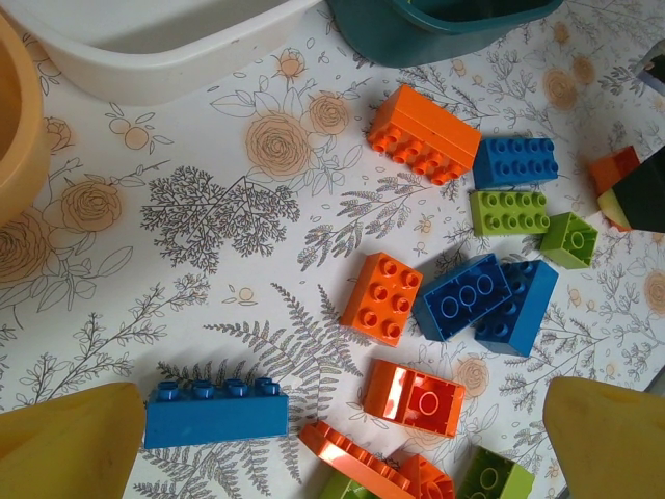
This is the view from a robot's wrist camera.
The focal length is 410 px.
Prompt: Need the left-right offset of the blue brick located at (515, 162) wrt the fingertips. Report lengths in inches. No need to be exact. Use signs: + is right.
Response: 5

Prompt: Find the depth of the blue brick located at (515, 162). Report lengths in inches. No need to be exact.
Response: 11

Prompt: Forward gap along the approach axis between gripper tips and the lime green brick located at (509, 212), in inches? No need to be exact.
Response: 8

Prompt: How far must the jaws travel forward to reach the level of the long orange brick located at (423, 134), in inches? No need to be exact.
Response: 7

Prompt: Tell me whether the long orange brick located at (423, 134) is left or right of the end effector.
Response: right

Prompt: In this camera frame, is the long orange brick located at (423, 134) above or below where the gripper is pointing, i.e. should it move up or down?
Response: up

